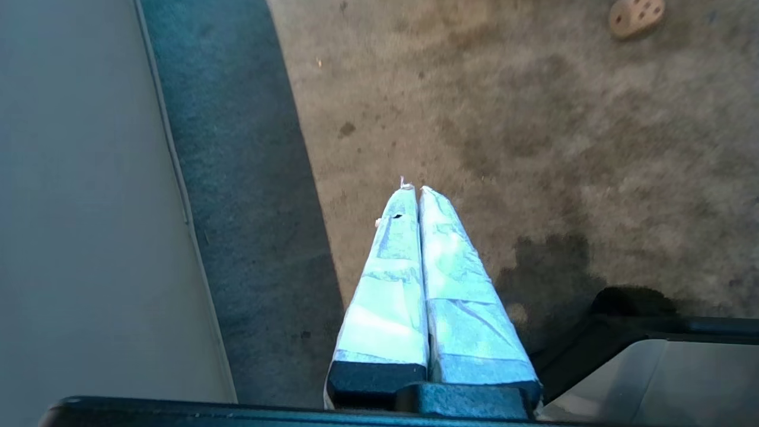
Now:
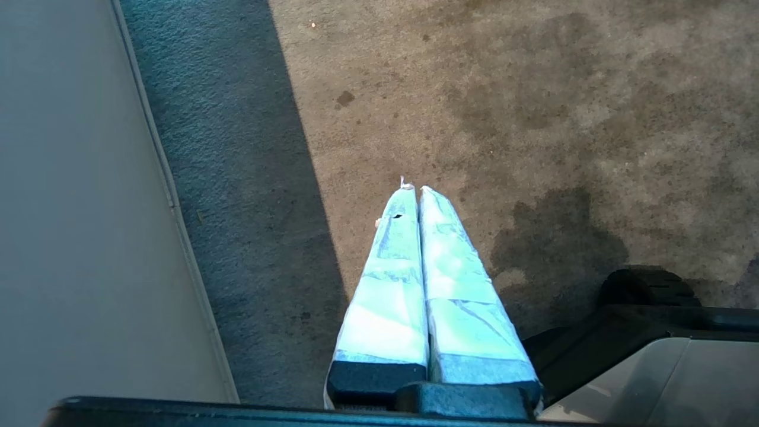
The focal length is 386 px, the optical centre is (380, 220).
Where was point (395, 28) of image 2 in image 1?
[394, 67]
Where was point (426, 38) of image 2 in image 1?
[421, 75]
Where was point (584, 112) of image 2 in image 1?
[567, 142]
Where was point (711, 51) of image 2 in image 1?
[676, 89]
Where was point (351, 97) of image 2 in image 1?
[352, 127]
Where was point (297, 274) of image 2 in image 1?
[298, 294]
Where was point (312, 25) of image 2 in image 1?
[318, 63]
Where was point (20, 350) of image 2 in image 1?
[60, 329]
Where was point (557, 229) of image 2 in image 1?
[546, 250]
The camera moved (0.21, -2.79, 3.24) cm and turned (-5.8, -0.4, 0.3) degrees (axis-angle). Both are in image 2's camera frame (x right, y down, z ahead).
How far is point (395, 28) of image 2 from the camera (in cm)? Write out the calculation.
In image 1: (394, 67)
Lens distortion: small
Corrected for the turn = (394, 67) rotated by (5.8, 0.4, -0.3) degrees = (396, 20)
Shift in y = 20 - 28 = -8 px, too small to triangulate
Estimated depth ~ 53.5 cm
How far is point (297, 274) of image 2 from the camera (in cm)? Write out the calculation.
In image 1: (298, 294)
Lens distortion: small
Corrected for the turn = (298, 294) rotated by (5.8, 0.4, -0.3) degrees = (302, 254)
Shift in y = 254 - 274 = -20 px
Pixels from centre = 254 - 220 = 34 px
Depth = (focal length * move down - pixels from centre * move ahead) / shift = (386 * (-2.79) - 34 * 3.24) / (-20) = (-1076.94 - 110.16) / (-20) = -1187.1 / (-20) = 59.4 cm
